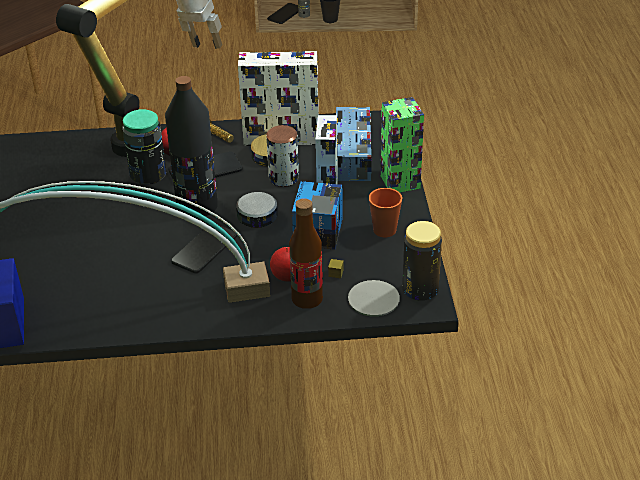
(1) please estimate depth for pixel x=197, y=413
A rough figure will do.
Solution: ~2.8 metres
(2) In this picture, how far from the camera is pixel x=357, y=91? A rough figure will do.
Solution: ~3.9 metres
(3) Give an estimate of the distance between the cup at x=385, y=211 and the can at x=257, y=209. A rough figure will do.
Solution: ~0.3 metres
